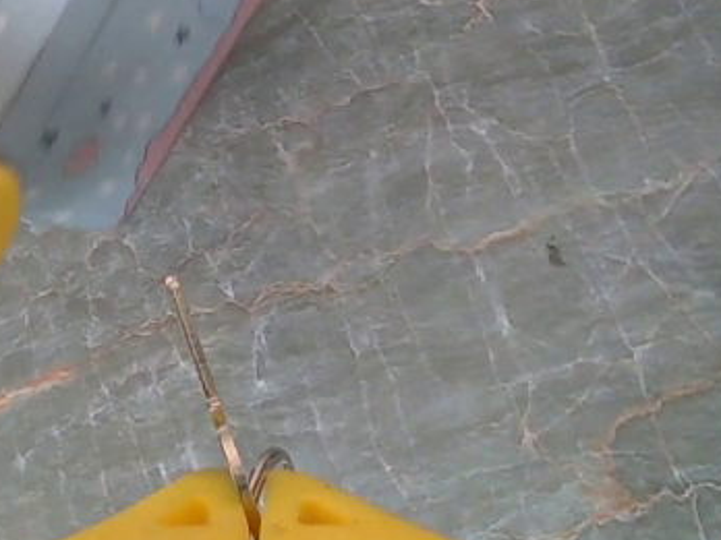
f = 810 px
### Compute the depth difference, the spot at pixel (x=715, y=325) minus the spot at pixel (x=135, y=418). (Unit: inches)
-2.8in

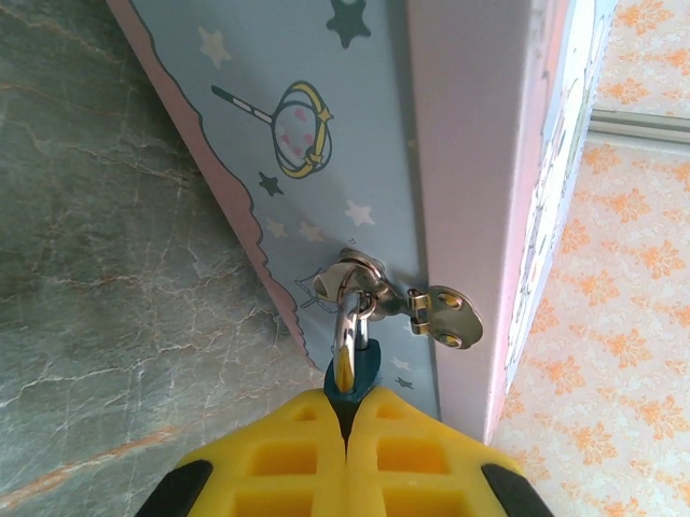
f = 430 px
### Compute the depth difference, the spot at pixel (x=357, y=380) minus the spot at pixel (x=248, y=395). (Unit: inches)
-3.2in

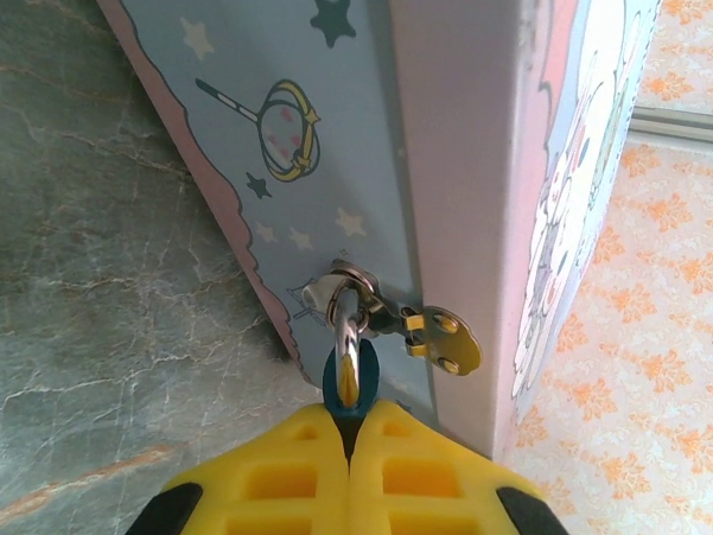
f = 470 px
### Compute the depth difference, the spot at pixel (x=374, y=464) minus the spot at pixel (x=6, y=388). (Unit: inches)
-1.0in

